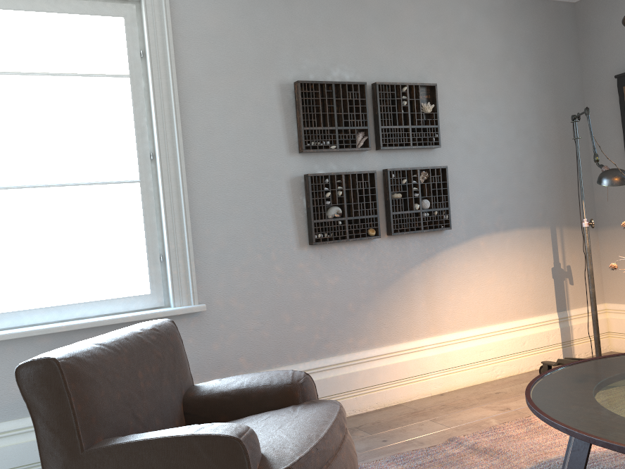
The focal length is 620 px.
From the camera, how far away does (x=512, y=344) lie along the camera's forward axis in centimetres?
429

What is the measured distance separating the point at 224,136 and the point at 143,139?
1.45 ft

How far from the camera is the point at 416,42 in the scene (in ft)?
13.4

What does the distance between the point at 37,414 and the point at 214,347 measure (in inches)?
58.8

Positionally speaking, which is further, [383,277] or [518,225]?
[518,225]

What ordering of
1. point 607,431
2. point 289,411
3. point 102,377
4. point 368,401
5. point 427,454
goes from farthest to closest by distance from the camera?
point 368,401 → point 427,454 → point 289,411 → point 102,377 → point 607,431

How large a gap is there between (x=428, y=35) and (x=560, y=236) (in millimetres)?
1753

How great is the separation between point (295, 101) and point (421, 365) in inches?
71.3

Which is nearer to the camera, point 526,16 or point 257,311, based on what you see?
point 257,311

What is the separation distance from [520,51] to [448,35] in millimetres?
645

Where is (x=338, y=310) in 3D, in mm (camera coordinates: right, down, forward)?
(153, 457, 3739)

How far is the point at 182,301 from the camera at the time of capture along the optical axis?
3300 mm

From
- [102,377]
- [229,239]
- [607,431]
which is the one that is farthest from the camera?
[229,239]

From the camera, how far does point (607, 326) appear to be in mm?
4714

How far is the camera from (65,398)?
1901 mm

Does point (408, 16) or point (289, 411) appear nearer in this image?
point (289, 411)

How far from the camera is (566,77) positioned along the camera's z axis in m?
4.70

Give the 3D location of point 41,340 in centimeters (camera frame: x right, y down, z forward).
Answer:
(-131, 51, 300)

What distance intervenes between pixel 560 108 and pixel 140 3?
3082 millimetres

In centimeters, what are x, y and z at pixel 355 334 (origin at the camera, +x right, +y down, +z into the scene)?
(26, 61, 379)

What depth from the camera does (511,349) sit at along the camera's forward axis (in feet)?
14.0

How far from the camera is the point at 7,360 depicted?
2.93 metres

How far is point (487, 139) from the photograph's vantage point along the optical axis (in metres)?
4.33
